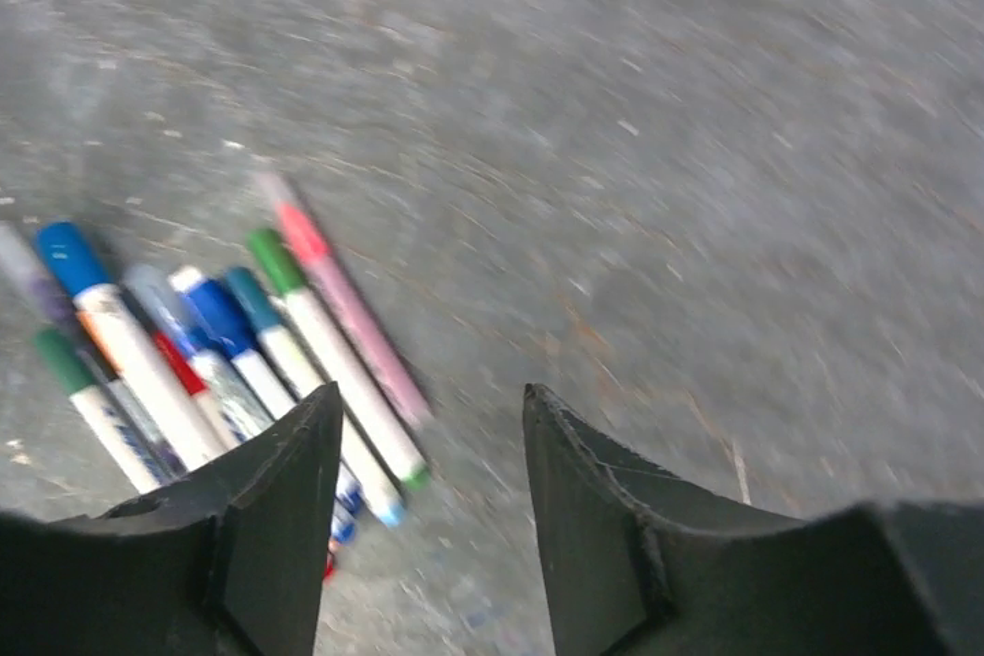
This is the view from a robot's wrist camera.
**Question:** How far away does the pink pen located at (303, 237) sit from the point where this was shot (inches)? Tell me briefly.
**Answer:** Around 9.7 inches.

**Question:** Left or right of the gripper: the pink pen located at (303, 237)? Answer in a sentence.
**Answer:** I'm going with left.

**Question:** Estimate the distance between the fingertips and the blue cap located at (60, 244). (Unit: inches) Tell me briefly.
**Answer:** 6.9 inches, roughly.

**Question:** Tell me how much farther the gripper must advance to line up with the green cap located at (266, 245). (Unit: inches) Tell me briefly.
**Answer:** 3.8 inches.

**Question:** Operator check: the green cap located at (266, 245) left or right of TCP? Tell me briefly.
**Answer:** Left!

